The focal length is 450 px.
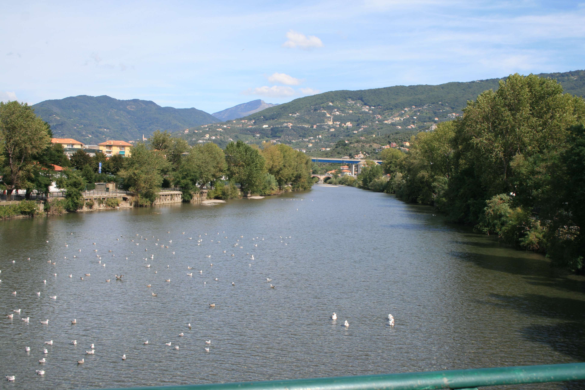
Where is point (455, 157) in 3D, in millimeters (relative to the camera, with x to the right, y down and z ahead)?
(20281, -4614, 55750)

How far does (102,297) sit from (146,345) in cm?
645

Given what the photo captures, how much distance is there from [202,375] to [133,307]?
23.7 ft

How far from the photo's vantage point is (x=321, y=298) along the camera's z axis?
21047 mm

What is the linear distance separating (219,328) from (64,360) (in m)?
5.32

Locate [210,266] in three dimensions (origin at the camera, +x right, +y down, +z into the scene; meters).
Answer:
(-4.97, 4.31, 27.09)

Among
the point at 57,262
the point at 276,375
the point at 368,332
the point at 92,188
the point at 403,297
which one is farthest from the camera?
the point at 92,188

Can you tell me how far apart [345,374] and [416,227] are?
34.4 m

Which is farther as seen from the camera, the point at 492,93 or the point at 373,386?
the point at 492,93

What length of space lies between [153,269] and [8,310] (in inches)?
337

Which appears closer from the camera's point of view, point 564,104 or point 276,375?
point 276,375

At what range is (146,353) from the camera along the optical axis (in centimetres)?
1496

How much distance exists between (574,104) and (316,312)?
118 feet

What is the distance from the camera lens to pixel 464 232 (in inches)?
1697

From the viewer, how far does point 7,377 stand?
13.0 metres

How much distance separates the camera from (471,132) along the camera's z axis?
44062mm

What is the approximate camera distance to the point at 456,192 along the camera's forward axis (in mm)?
50156

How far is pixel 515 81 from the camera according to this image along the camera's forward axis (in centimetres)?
4028

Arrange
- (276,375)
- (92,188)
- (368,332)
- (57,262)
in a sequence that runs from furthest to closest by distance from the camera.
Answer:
(92,188), (57,262), (368,332), (276,375)

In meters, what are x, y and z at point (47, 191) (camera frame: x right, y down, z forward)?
(-27.70, -0.43, 50.72)

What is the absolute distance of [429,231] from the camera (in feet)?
143

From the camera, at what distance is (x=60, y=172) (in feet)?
184
